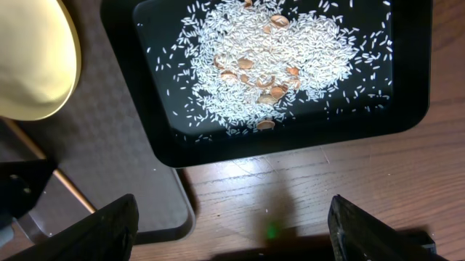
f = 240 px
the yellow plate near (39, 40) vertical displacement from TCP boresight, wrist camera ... Up 2.1 in.
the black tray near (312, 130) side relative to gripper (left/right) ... Right.
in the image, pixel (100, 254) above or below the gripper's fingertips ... Below.
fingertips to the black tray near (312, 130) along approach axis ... 6.5 in.
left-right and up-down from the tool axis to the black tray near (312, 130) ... Right 3.5 in; down 1.5 in.
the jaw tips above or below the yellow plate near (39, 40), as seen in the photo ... Below.
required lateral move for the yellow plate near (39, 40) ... Left.
